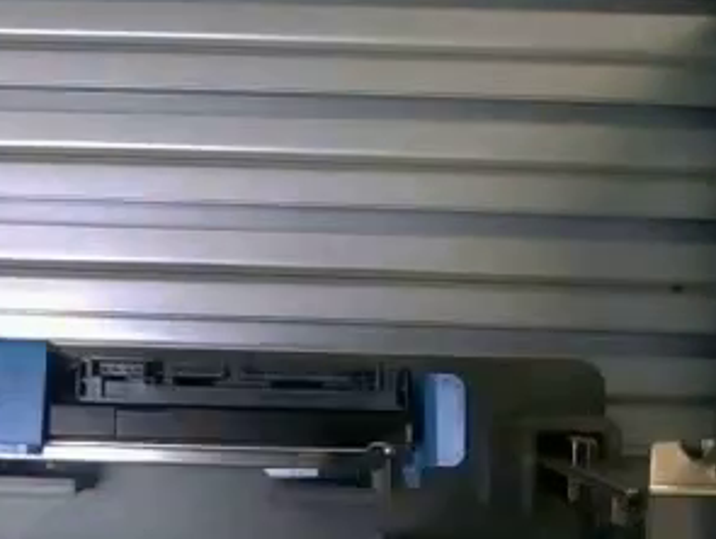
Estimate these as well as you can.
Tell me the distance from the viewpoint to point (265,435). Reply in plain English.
Its depth is about 6.7 inches.

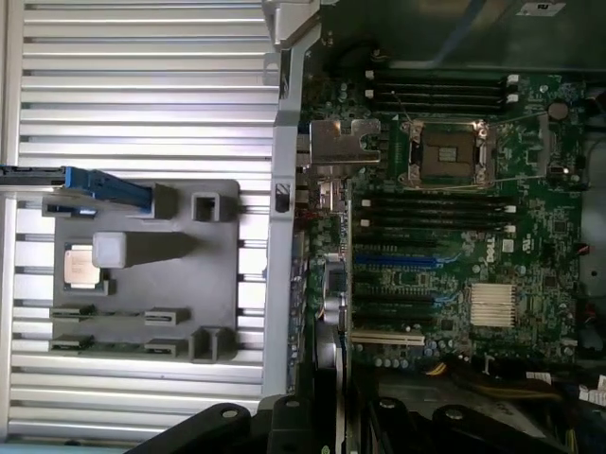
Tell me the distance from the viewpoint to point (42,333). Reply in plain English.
Its depth is about 17.4 inches.

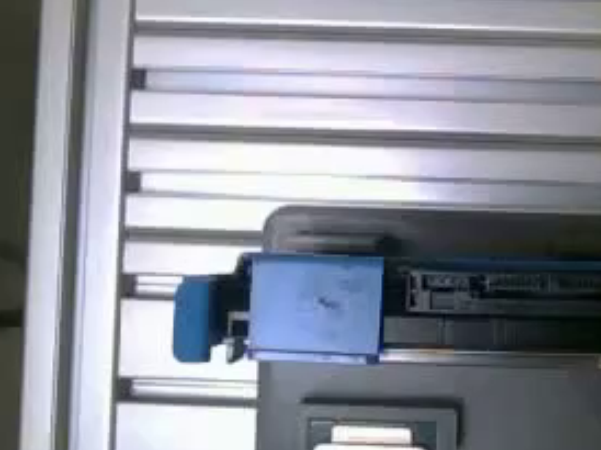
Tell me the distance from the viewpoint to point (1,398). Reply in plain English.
Its depth is about 50.7 inches.

